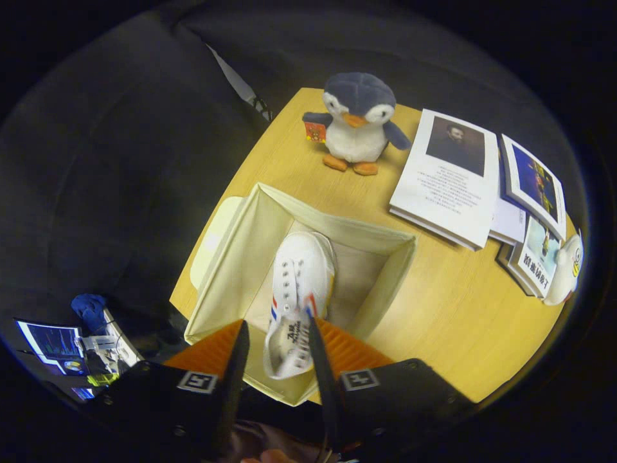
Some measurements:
Need depth of the blue-and-white plush penguin located at (355, 121) from the camera. In meters, please.
=> 0.249 m
I need to know if the yellow wooden bench located at (440, 321) is closer than 0.18 m to the camera.
=> Nope
How far is the yellow wooden bench located at (440, 321) located from the blue-and-white plush penguin located at (355, 121), in meters?
=> 0.397 m
Camera distance of the spot at pixel (141, 273), in meters?
=> 0.697 m
I need to know: is the spot at pixel (410, 137) nearer the camera than the spot at pixel (394, 334) is?
=> Nope
Tell me the distance from the viewpoint to the spot at pixel (330, 339). In meters, please.
=> 0.109 m
